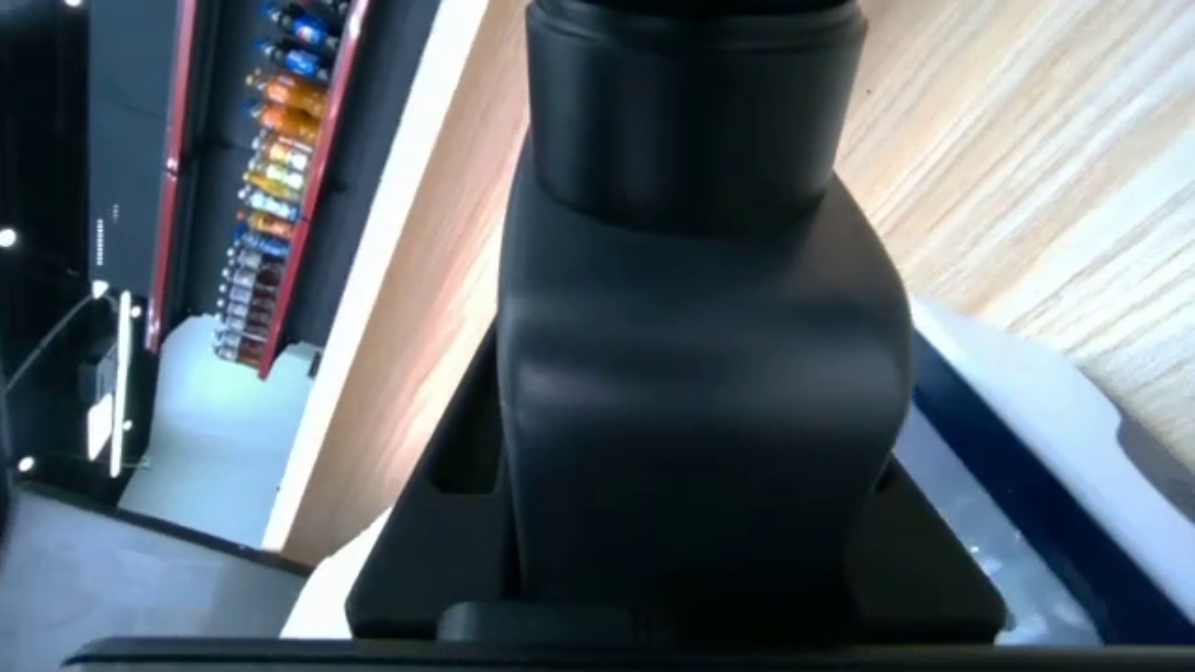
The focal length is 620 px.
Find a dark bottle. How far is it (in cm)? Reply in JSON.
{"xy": [288, 56], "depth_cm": 169.4}
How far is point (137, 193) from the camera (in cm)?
201.4
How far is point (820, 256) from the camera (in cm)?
6.1
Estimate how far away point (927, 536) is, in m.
0.077
